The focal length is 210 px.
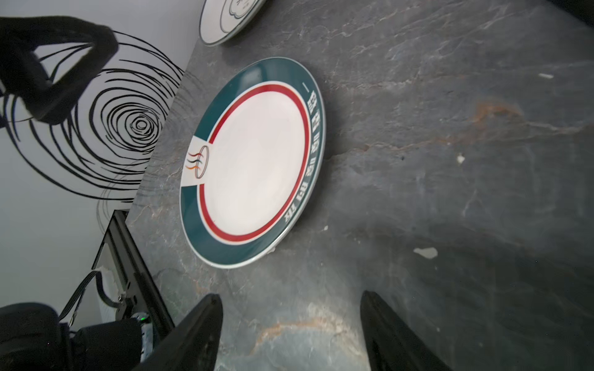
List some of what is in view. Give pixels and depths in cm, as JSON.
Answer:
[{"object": "teal-rimmed plate", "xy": [254, 161], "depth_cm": 21.8}]

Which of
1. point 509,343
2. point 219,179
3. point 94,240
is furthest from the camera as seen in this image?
point 94,240

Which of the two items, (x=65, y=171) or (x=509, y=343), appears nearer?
(x=509, y=343)

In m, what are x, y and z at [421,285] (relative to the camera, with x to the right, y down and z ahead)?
(0.074, 0.053, 0.117)

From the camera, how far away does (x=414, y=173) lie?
0.434ft

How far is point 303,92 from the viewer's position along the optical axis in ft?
0.61

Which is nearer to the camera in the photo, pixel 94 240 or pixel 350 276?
pixel 350 276

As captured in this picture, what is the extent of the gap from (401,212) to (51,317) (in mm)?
324

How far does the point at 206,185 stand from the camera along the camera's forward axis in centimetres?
25.0

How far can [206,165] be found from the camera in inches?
10.21

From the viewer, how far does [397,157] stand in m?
0.14

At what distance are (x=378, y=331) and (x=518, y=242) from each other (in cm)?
8.3

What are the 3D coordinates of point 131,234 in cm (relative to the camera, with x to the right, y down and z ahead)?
(-28.9, 8.6, 38.0)

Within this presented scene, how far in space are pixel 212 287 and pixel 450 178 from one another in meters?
0.23

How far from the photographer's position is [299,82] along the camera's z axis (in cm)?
18.9

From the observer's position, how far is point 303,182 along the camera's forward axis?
16.1 centimetres

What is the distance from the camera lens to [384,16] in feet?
0.56

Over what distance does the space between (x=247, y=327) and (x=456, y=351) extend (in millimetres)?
148
